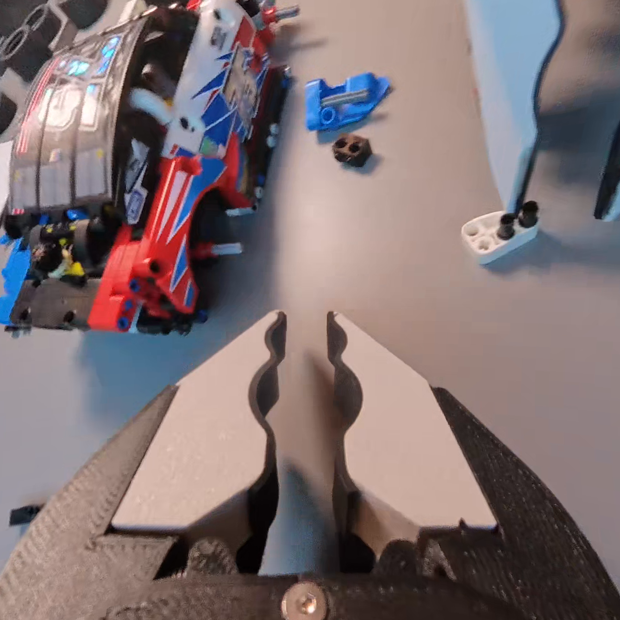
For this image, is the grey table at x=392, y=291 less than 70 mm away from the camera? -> No
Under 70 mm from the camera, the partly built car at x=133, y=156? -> No
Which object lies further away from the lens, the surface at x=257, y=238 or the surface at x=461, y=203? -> The surface at x=257, y=238
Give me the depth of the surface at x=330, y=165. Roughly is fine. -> Roughly 196 mm
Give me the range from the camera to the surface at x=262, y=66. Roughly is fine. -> Roughly 222 mm
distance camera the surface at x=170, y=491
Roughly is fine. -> Roughly 66 mm
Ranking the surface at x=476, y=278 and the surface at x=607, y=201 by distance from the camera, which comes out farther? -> The surface at x=476, y=278
